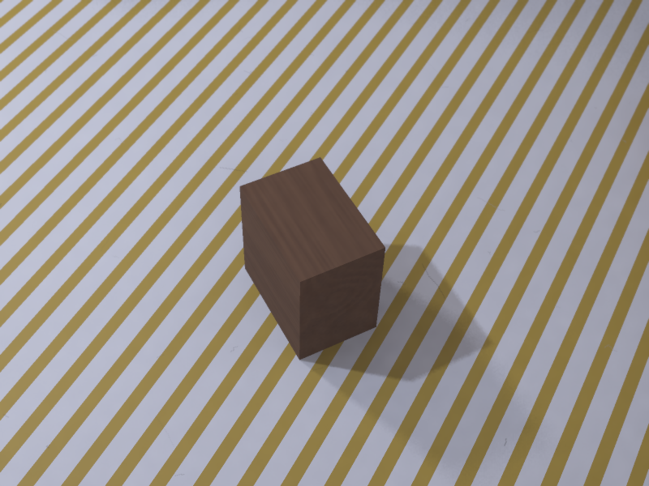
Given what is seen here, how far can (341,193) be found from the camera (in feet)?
0.99

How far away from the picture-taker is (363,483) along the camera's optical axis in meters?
0.29

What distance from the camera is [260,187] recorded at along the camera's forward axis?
0.30 meters

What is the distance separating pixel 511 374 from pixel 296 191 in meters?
0.09

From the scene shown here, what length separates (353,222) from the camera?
0.29 m

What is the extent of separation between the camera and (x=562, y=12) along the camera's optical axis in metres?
0.43

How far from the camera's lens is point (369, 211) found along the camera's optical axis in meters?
0.35

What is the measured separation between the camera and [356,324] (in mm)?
315

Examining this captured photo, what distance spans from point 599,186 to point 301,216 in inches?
5.18

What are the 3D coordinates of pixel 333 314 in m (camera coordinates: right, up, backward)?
(0.003, -0.023, -0.303)

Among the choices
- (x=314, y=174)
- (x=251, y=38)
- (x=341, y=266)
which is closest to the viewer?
(x=341, y=266)

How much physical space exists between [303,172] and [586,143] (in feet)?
0.43

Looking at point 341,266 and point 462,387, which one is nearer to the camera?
point 341,266

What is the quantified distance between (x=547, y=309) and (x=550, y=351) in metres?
0.02

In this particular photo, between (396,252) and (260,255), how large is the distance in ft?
0.18

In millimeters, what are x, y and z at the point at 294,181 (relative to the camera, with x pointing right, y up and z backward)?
(-9, 20, -306)

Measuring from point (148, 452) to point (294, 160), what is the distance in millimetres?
130

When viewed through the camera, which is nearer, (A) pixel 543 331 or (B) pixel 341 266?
(B) pixel 341 266

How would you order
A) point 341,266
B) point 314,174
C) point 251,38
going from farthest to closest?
point 251,38
point 314,174
point 341,266

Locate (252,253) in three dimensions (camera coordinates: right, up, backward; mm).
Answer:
(-24, -4, -319)

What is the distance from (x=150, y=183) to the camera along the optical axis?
1.184ft

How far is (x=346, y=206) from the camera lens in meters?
0.30

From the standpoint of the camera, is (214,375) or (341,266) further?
(214,375)
